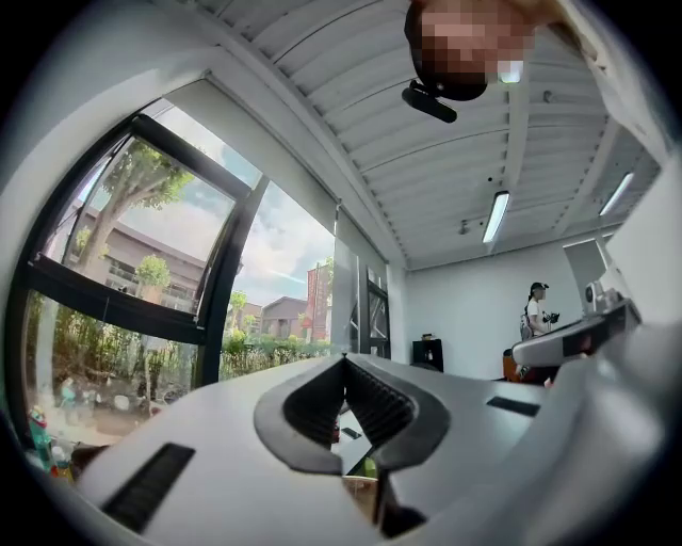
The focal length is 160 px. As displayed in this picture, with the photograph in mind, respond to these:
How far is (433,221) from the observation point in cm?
236.8

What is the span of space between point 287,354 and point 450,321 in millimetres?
3206

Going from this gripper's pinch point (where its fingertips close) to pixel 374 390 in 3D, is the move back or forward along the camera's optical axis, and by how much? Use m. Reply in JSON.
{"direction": "back", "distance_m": 0.039}

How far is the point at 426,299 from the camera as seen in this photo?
3250 millimetres

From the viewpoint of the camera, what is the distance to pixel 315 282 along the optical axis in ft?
4.52

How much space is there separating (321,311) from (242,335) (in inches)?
28.41

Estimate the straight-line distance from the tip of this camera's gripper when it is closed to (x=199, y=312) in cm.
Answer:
77.5

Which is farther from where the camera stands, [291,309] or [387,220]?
[387,220]

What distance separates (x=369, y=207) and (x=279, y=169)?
1.25m

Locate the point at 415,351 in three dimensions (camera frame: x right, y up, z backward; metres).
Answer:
(1.392, -1.446, -2.697)

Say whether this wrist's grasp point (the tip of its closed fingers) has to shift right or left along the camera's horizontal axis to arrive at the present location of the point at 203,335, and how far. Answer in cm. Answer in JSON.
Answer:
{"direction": "left", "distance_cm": 59.9}

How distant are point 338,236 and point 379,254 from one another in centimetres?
137.7

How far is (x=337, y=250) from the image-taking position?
1.76 meters

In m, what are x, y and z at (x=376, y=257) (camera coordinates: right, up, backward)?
(0.600, 0.286, -2.649)

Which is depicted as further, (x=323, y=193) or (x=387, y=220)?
(x=387, y=220)

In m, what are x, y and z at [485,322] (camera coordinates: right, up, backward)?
(2.871, -0.957, -2.488)

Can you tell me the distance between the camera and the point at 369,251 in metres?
2.38

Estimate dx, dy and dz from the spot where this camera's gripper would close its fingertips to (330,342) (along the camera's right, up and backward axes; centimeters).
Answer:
(-10.2, -59.1, -133.3)

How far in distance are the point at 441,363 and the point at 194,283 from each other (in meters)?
3.41

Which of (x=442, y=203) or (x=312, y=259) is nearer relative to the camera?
(x=312, y=259)

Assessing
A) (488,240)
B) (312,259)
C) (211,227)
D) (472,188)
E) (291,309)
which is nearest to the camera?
(211,227)

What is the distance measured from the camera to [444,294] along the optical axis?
309.3 centimetres

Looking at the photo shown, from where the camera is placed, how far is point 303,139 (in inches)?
44.61

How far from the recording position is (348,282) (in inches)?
76.25

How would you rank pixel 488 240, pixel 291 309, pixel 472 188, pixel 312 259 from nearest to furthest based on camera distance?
pixel 291 309 < pixel 312 259 < pixel 472 188 < pixel 488 240

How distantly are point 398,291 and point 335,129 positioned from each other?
2.57 m

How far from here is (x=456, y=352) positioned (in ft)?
8.42
